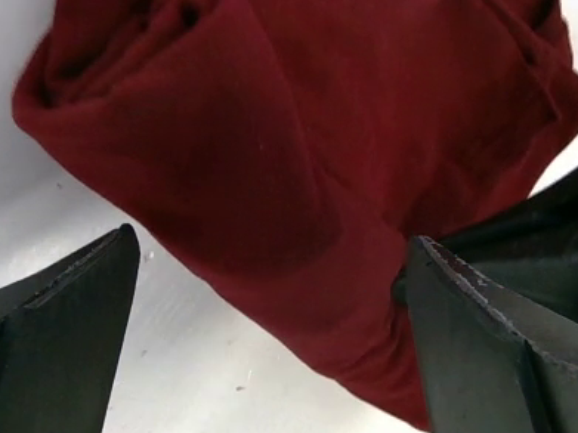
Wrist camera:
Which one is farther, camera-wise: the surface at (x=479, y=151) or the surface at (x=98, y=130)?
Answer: surface at (x=479, y=151)
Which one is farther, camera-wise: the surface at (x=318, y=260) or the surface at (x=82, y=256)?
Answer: surface at (x=318, y=260)
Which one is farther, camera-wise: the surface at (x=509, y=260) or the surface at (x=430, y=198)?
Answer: surface at (x=430, y=198)
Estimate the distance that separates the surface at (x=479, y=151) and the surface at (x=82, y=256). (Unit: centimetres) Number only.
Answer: 21.2
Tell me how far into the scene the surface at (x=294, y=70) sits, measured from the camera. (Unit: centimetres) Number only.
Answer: 19.3
